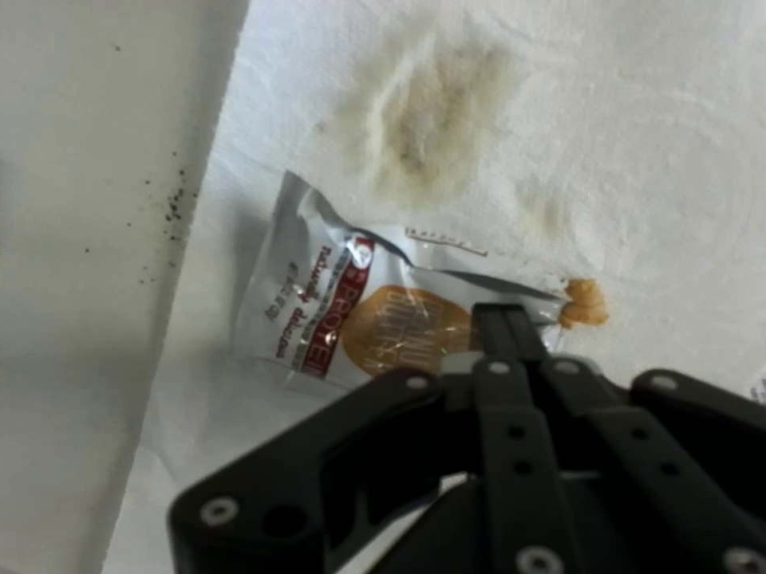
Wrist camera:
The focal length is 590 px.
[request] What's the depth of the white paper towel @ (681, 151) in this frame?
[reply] Approx. 16.7 cm
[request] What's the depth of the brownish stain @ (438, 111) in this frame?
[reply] Approx. 16.7 cm
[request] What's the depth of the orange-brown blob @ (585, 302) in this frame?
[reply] Approx. 17.8 cm
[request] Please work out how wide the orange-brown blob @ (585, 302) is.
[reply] Approx. 1.3 cm
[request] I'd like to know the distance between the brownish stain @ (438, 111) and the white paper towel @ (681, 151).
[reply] Approx. 7.0 cm
